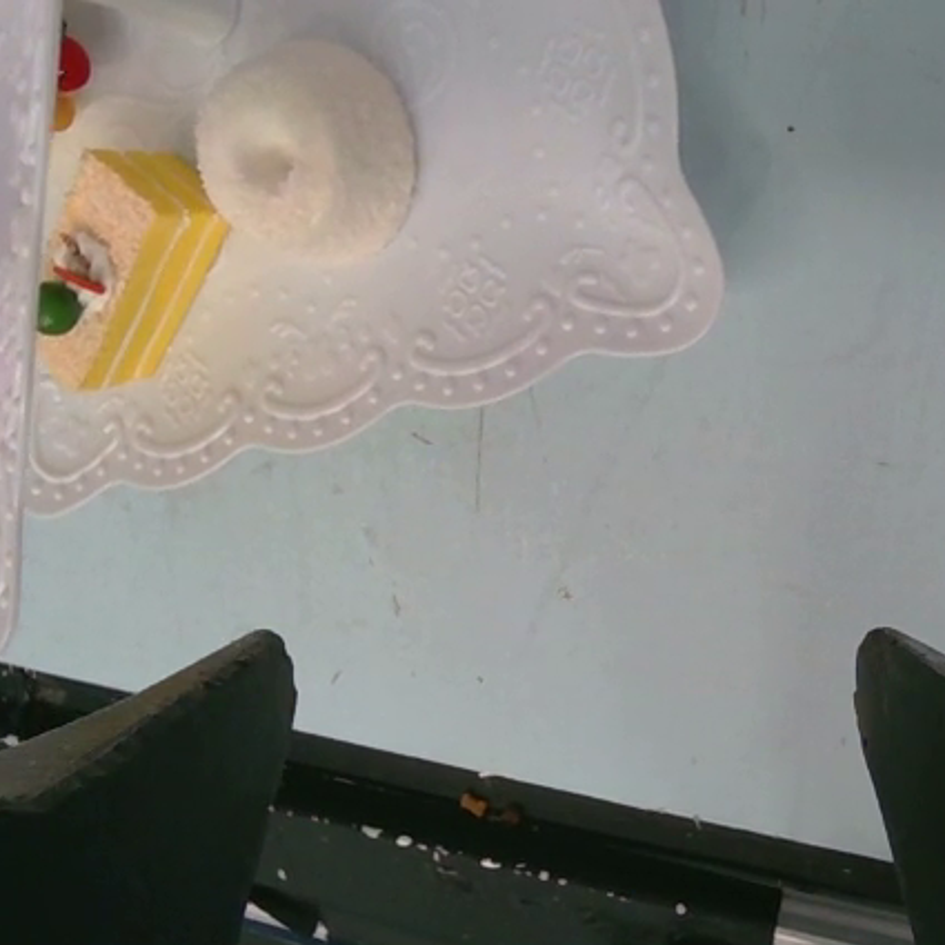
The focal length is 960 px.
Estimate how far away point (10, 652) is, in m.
0.376
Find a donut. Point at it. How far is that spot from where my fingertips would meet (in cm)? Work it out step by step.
Where the fingertips would meet: at (568, 650), depth ≈ 14.9 cm
Donut: at (305, 134), depth ≈ 23.6 cm
Ahead = object depth - fingertip depth = 23.6 - 14.9 = 8.7 cm
Right of the fingertips ≈ -6.6 cm
Down from the fingertips ≈ -11.7 cm
Straight-line distance = √(ahead² + right² + down²) = √(8.7² + (-6.6)² + (-11.7)²) = 16.0 cm
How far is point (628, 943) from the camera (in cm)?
32.6
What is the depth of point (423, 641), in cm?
31.4
